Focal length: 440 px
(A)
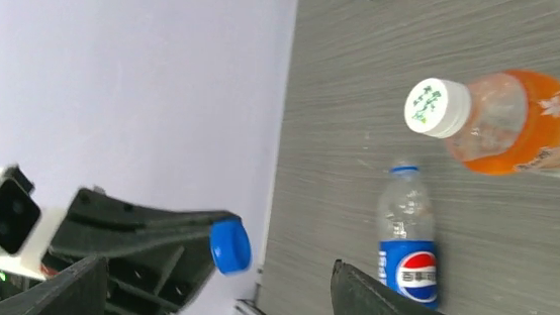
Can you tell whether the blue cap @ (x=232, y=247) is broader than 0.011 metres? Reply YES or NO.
YES.
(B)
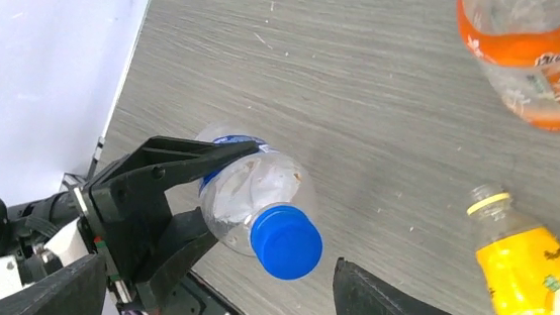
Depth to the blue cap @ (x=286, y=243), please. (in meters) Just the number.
0.194
